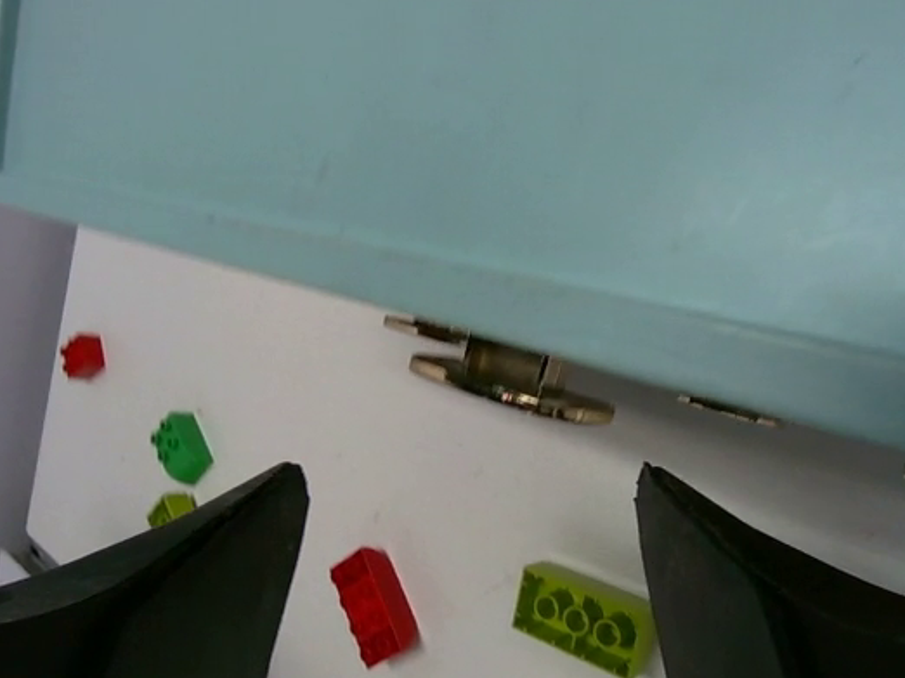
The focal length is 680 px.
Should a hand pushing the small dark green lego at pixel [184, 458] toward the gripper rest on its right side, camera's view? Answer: no
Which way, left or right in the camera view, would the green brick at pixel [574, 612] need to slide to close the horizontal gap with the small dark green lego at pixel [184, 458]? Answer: left
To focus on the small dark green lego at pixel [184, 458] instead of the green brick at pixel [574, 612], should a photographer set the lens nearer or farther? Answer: farther
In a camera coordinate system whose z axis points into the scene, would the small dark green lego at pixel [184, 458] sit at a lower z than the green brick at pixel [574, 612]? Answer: no
